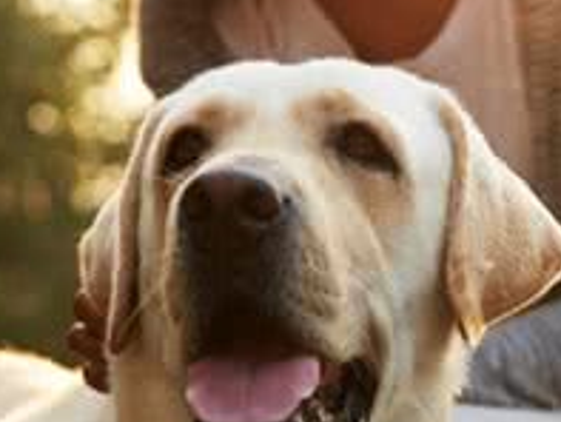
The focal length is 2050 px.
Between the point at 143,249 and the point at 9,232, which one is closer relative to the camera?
the point at 143,249

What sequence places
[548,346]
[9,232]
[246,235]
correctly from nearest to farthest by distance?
[246,235] < [548,346] < [9,232]

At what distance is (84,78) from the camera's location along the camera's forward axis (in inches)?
1069

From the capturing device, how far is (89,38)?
2715cm

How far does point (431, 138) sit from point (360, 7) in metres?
1.21

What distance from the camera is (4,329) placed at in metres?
25.1

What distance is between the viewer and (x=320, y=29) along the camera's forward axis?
382 centimetres

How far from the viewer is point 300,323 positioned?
2.37 m

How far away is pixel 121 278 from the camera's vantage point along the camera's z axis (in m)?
2.59

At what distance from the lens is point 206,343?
7.99 ft

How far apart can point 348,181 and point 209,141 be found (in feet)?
0.61

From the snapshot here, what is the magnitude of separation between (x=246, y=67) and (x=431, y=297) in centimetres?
38

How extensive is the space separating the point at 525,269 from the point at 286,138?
1.26ft

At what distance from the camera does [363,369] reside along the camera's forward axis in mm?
2536

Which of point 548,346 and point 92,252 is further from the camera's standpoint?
point 548,346

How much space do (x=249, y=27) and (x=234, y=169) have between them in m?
1.68

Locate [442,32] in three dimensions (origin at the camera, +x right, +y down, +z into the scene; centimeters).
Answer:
(29, -32, 366)

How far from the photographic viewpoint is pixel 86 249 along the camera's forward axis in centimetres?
277

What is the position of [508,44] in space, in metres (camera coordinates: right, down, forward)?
(0.40, -0.30, 3.62)

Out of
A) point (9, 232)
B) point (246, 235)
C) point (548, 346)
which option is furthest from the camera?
point (9, 232)

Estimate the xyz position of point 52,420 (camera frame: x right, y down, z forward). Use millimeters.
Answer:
(-332, 306, 3020)

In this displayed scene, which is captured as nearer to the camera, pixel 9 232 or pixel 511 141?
pixel 511 141

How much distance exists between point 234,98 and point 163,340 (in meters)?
0.32
